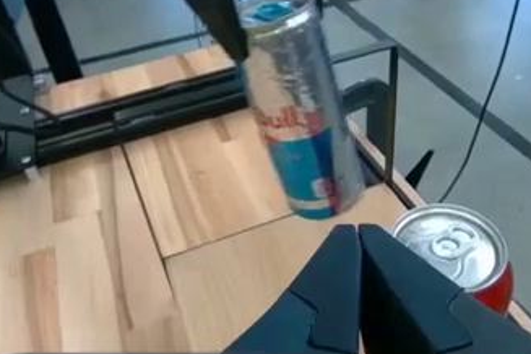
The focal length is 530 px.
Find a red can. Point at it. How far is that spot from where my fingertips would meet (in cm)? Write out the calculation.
Where the fingertips would meet: pixel (363, 243), depth ≈ 10.9 cm
Red can: pixel (455, 239), depth ≈ 24.9 cm
Forward = object depth − fingertip depth = 24.9 − 10.9 = 14.0 cm
Right of the fingertips ≈ 5.8 cm
Down from the fingertips ≈ 2.2 cm
Distance = √(forward² + right² + down²) = √(14.0² + 5.8² + 2.2²) = 15.3 cm
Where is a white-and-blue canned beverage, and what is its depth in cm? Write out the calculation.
Location: (289, 75)
Opposite edges: (257, 116), (338, 94)
Span in pixels = √((338 − 257)² + (116 − 94)²) = 84 px
Physical span ≈ 4.7 cm
Depth = focal length × physical span / span in pixels = 530 × 4.7 / 84 = 29.7 cm
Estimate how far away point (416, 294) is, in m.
0.073
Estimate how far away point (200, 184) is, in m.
0.547
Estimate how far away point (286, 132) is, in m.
0.296
